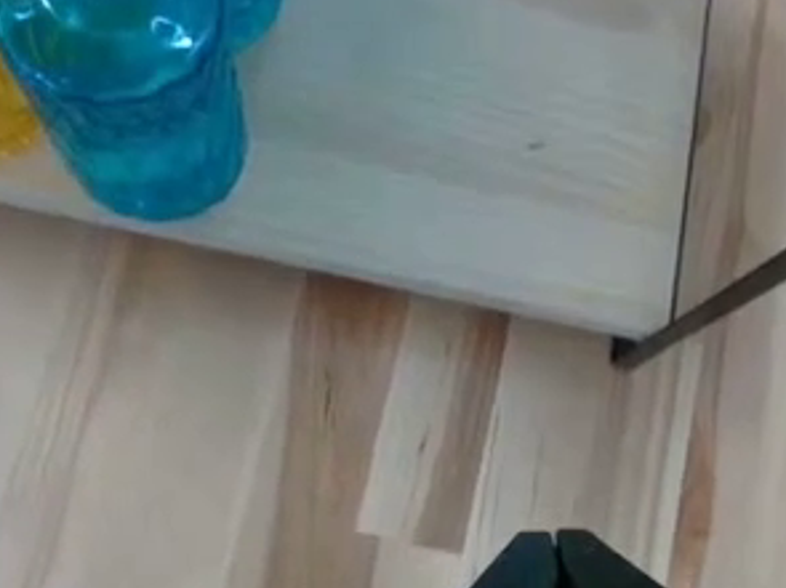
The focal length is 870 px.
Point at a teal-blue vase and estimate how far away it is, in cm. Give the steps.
Pixel: (107, 17)
Edges: (26, 87), (231, 55)
Apparent size = sqrt((231 - 26)^2 + (87 - 55)^2) = 207 px
Physical size: about 5.6 cm
Distance = focal length * physical size / apparent size = 870 * 5.6 / 207 = 23.5 cm
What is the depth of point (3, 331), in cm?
33.5
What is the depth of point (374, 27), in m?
0.336
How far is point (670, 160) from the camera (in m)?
0.351
